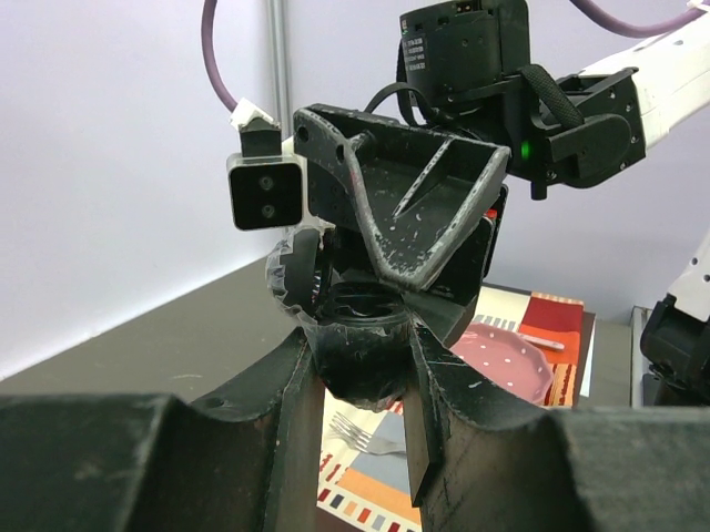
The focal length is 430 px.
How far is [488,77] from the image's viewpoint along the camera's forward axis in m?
0.24

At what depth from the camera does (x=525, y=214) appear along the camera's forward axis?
765 mm

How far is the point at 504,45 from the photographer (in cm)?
24.2

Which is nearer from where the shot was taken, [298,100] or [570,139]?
[570,139]

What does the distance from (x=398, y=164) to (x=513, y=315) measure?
22.69 inches

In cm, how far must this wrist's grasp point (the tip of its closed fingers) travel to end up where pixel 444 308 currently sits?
5.4

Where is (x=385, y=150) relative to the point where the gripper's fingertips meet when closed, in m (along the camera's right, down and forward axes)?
(0.010, -0.070, 0.041)

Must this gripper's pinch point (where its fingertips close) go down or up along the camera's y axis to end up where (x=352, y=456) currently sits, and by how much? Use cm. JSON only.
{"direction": "down", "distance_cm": 17.3}

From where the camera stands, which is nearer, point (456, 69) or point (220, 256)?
point (456, 69)

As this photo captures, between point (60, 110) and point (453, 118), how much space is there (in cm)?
58.7

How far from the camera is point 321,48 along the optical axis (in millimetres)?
860

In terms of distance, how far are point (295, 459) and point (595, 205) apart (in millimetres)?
753

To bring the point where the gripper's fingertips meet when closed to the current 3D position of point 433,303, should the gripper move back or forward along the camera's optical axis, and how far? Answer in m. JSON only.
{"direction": "forward", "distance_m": 0.042}

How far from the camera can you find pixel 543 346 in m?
0.61

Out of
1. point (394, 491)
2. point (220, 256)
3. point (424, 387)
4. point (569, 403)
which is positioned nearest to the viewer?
point (424, 387)

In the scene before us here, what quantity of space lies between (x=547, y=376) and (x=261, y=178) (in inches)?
17.62

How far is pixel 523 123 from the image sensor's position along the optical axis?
0.26m

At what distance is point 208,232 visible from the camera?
848 millimetres

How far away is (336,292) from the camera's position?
0.12m

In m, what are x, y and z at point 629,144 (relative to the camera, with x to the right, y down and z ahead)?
(0.162, -0.073, 0.258)

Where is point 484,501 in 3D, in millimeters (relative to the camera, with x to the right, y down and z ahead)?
(14, 27, 50)

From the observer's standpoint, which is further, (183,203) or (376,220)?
(183,203)

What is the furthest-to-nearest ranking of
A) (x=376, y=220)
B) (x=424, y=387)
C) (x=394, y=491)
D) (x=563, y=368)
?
(x=563, y=368)
(x=394, y=491)
(x=376, y=220)
(x=424, y=387)

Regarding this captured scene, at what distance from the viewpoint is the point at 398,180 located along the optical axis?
17.7 cm

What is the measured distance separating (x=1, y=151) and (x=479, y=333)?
677 millimetres

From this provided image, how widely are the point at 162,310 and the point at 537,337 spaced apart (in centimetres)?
60.7

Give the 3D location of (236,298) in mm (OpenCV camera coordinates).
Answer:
(-222, 58, 776)
